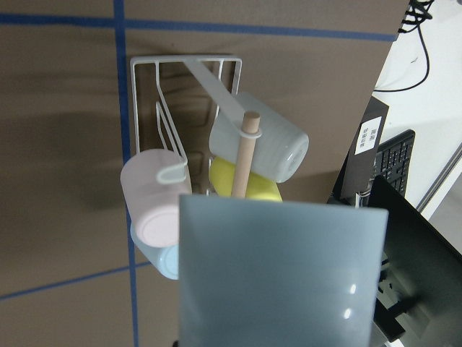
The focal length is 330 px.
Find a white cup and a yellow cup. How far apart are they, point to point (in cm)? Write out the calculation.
White cup: pixel (151, 200), depth ≈ 30.9 cm
Yellow cup: pixel (262, 188), depth ≈ 34.9 cm
Offset across the image ≈ 10.6 cm
Depth offset = 34.9 - 30.9 = 4.0 cm
Straight-line distance = √(offset across the image² + depth offset²) = √(10.6² + 4.0²) = 11.3 cm
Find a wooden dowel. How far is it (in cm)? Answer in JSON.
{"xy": [250, 122], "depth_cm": 26.0}
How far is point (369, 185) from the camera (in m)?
0.822
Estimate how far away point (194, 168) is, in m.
0.493
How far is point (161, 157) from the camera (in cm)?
34.7
